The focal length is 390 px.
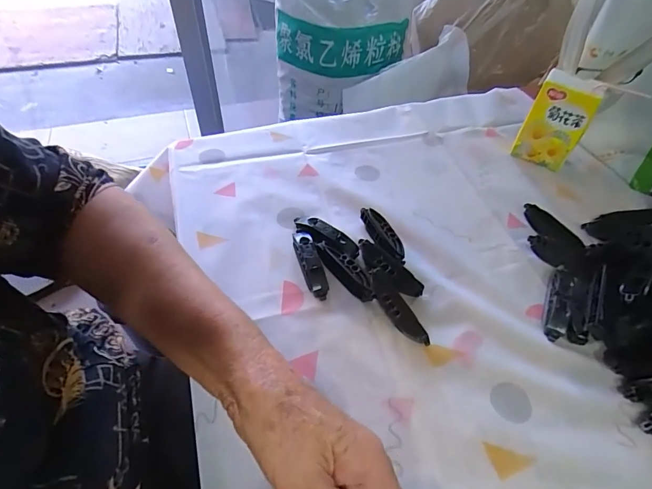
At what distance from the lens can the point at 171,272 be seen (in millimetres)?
270

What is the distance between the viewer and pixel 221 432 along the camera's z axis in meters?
0.295

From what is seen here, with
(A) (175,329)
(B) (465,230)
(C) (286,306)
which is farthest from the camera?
(B) (465,230)

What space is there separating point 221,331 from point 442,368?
0.196 meters

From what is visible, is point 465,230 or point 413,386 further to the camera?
point 465,230

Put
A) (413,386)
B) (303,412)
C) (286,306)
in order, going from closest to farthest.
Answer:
(303,412)
(413,386)
(286,306)

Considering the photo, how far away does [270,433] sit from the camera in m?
0.204

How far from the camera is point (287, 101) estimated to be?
1040 mm

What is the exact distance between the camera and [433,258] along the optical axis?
1.326 ft

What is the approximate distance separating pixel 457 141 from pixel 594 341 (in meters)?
0.300

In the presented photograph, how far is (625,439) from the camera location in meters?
0.302

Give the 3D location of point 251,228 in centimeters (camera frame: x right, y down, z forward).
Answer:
(-8.1, -1.8, 42.1)

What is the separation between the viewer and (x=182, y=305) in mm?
259

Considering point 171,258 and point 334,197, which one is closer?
point 171,258

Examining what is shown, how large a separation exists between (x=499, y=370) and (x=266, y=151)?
36.3cm

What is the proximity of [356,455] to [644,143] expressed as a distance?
20.10 inches

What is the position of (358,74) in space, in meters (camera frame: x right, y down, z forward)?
(0.082, -0.428, 0.966)

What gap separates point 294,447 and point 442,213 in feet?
1.030

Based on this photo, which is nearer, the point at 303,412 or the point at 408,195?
the point at 303,412

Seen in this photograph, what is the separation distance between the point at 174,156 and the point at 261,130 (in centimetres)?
11.9

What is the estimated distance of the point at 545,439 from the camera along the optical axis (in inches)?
11.76

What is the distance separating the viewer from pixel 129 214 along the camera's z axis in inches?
11.67

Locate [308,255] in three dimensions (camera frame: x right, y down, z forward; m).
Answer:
(-0.017, 0.011, 0.382)
